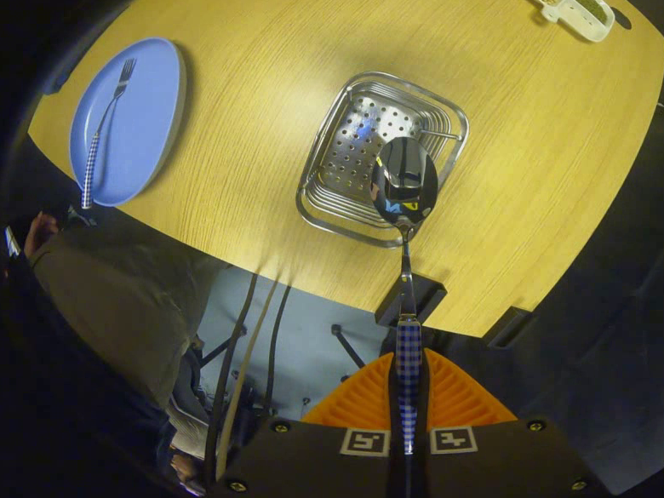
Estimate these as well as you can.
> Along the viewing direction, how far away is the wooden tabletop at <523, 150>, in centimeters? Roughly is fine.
22
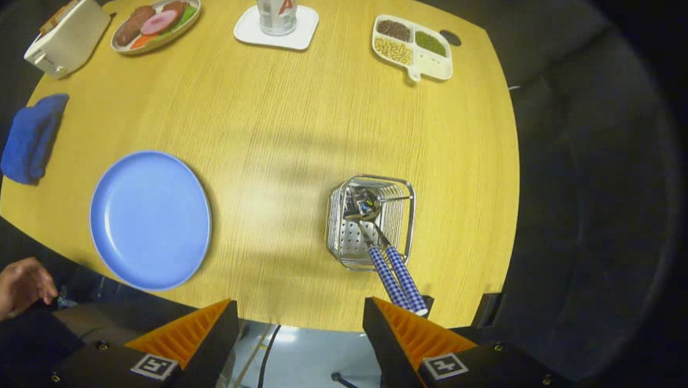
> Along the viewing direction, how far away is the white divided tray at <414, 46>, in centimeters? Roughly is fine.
39
